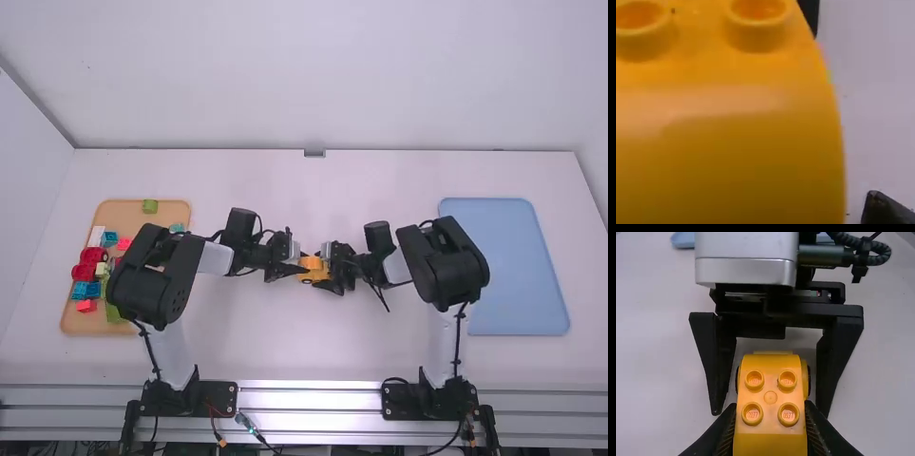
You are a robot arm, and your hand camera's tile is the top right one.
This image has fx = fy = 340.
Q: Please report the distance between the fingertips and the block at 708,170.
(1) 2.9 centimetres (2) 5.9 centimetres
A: (2)
